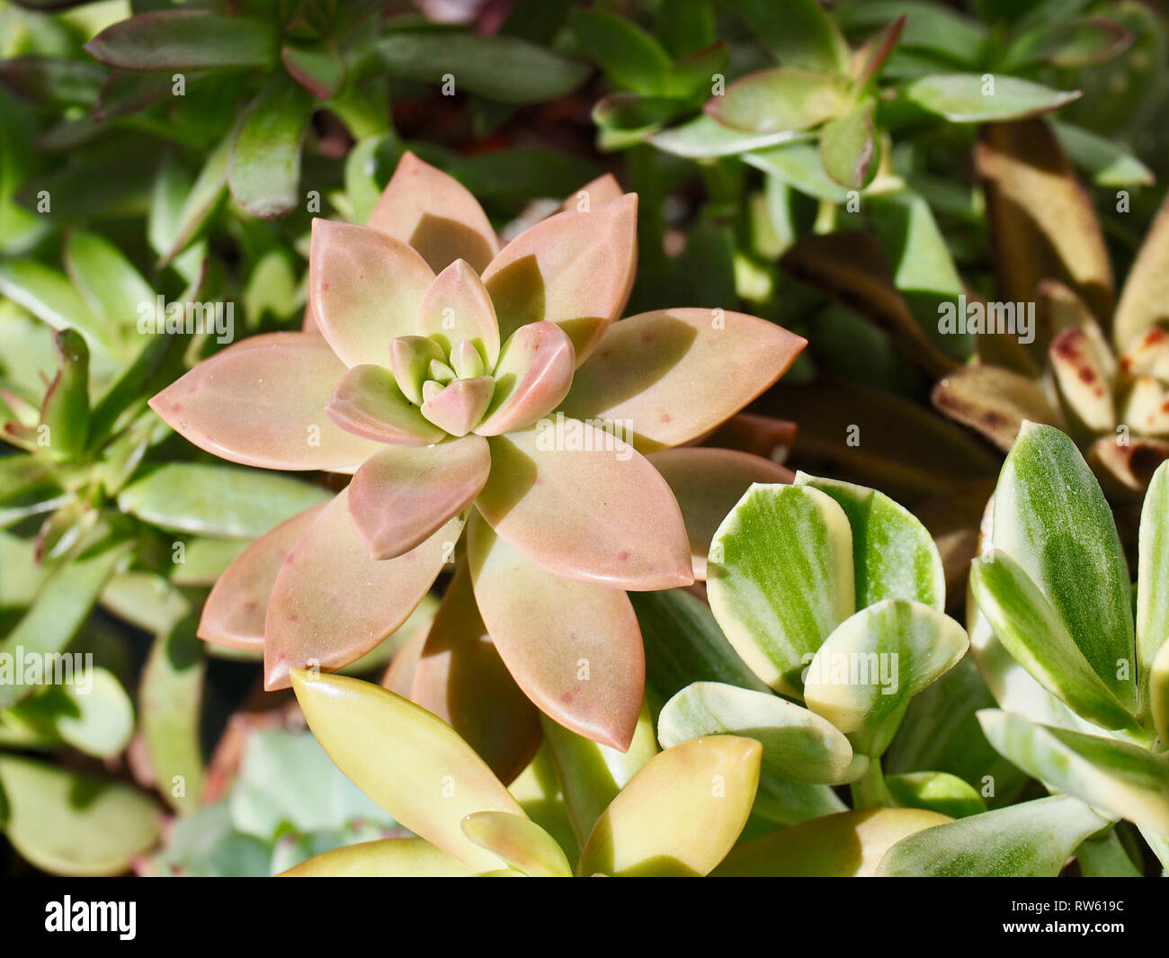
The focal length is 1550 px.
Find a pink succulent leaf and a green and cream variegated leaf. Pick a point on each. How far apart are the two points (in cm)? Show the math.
Pink succulent leaf: pixel (561, 640), depth ≈ 21.0 cm
Green and cream variegated leaf: pixel (1070, 549), depth ≈ 21.1 cm
Difference across the image ≈ 7.1 cm
Depth difference = 21.1 - 21.0 = 0.1 cm
Distance = √(difference across the image² + depth difference²) = √(7.1² + 0.1²) = 7.1 cm
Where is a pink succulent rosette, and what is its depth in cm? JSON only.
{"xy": [487, 439], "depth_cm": 22.1}
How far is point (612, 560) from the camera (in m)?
0.201
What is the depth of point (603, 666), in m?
0.207
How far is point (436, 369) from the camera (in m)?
0.223
